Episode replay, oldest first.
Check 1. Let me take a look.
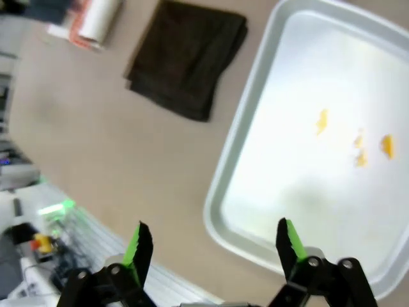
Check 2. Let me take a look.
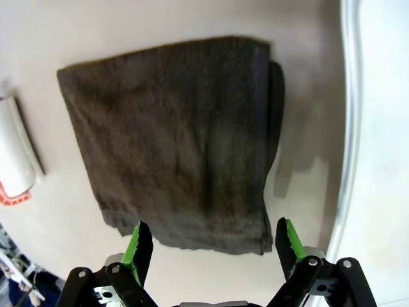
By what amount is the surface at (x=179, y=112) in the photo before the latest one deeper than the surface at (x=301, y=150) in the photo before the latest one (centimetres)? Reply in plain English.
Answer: The surface at (x=179, y=112) in the photo before the latest one is more remote from the camera than the surface at (x=301, y=150) in the photo before the latest one by 5.7 cm.
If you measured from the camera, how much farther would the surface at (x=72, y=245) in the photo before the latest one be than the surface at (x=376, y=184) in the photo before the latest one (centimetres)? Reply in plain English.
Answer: The camera's distance to the surface at (x=72, y=245) in the photo before the latest one is greater than its distance to the surface at (x=376, y=184) in the photo before the latest one by 41.8 cm.
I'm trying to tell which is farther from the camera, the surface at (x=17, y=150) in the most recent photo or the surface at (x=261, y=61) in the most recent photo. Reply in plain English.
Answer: Of the two, the surface at (x=17, y=150) in the most recent photo and the surface at (x=261, y=61) in the most recent photo, the farther is the surface at (x=17, y=150) in the most recent photo.
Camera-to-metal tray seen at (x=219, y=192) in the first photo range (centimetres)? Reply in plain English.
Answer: The distance between the lens and the metal tray seen at (x=219, y=192) in the first photo is 30.3 cm.
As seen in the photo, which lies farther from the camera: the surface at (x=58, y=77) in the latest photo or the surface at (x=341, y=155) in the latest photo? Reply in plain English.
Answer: Given the surface at (x=58, y=77) in the latest photo and the surface at (x=341, y=155) in the latest photo, the farther one from the lens is the surface at (x=58, y=77) in the latest photo.
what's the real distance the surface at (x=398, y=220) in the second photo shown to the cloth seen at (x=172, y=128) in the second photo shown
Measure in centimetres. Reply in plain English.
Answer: From the surface at (x=398, y=220) in the second photo shown to the cloth seen at (x=172, y=128) in the second photo shown it is 19.0 cm.
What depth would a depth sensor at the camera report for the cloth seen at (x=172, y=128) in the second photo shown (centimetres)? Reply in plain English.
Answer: The cloth seen at (x=172, y=128) in the second photo shown sits 15.0 cm from the camera.
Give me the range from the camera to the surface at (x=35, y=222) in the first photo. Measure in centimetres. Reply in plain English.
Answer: The surface at (x=35, y=222) in the first photo sits 61.2 cm from the camera.
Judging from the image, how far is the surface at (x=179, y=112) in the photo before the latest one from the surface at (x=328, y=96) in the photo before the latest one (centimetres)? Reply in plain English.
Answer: The 3D distance between the surface at (x=179, y=112) in the photo before the latest one and the surface at (x=328, y=96) in the photo before the latest one comes to 20.6 cm.
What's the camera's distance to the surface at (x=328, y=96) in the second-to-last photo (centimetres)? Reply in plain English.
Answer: The camera sees the surface at (x=328, y=96) in the second-to-last photo at a depth of 25.9 cm.
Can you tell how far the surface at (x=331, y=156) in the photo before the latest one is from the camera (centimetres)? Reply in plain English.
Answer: In camera coordinates, the surface at (x=331, y=156) in the photo before the latest one has a depth of 26.2 cm.
